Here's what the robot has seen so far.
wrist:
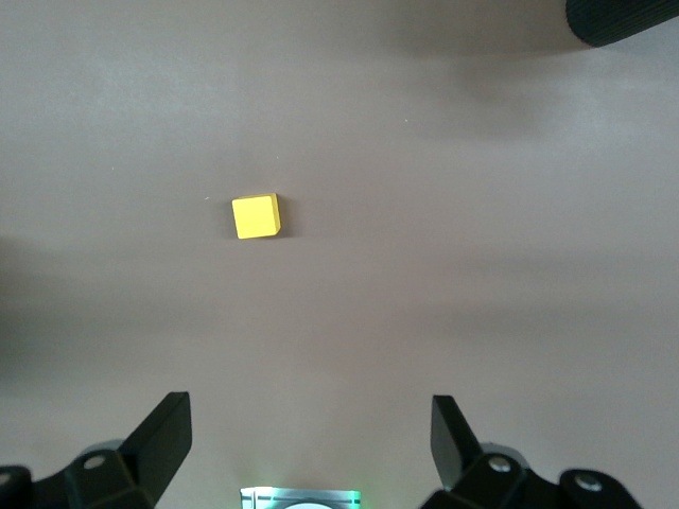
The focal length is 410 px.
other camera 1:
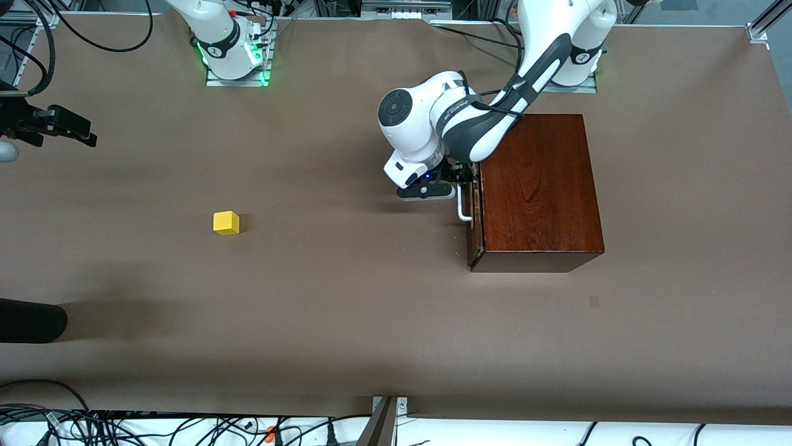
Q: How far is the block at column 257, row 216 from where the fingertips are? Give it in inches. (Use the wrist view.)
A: 15.1
